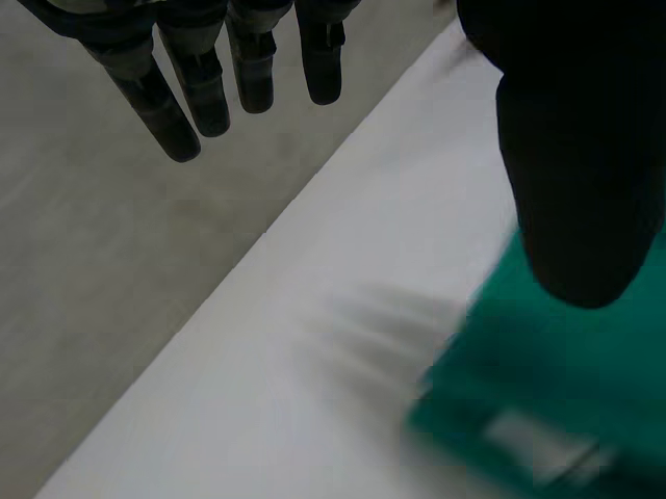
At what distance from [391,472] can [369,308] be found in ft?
0.438

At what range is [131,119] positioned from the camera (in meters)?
0.508

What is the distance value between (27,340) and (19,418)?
0.320 ft

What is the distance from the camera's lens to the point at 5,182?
1.476ft

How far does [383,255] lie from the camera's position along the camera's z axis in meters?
0.370

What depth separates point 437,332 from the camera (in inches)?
10.57

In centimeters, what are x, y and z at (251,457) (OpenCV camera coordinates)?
(-6.2, 15.5, 30.6)

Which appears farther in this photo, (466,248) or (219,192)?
(219,192)

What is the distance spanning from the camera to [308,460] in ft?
0.878

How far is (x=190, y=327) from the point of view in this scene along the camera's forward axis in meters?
0.565

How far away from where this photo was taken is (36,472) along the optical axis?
1.679 feet

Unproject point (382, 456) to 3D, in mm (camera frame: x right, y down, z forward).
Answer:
(28, 118, 234)

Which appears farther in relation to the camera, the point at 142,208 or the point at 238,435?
the point at 142,208

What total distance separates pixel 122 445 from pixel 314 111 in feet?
1.738

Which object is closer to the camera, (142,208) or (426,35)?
(142,208)

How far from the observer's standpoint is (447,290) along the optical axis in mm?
288

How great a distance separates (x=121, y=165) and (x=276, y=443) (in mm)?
397

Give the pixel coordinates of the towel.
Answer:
(562,394)
